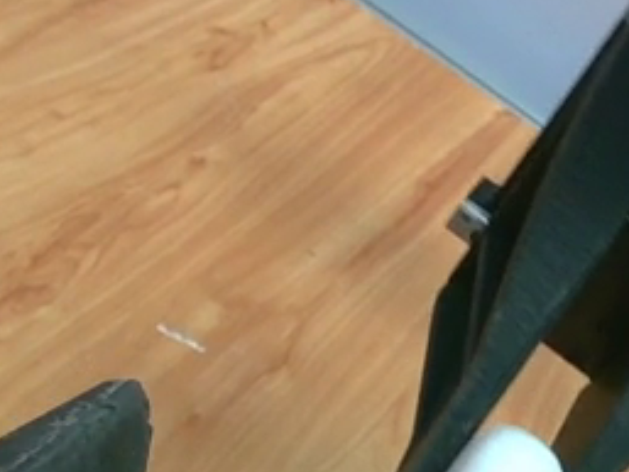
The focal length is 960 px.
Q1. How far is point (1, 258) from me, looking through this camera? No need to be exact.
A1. 48 centimeters.

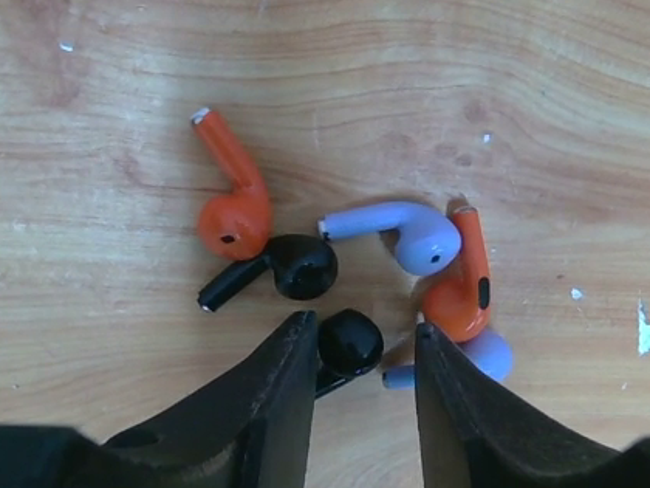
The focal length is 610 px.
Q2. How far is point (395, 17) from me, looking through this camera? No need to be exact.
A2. 13 centimeters.

